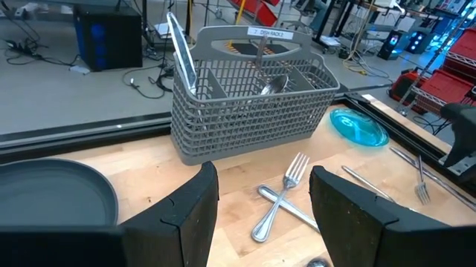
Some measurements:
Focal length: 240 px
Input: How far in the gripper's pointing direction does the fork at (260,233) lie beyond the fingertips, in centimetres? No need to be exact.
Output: 17 centimetres
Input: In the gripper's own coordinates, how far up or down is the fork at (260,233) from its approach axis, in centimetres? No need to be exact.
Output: 18 centimetres down
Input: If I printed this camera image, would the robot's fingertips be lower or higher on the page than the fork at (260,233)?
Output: higher
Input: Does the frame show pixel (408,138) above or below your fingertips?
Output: above
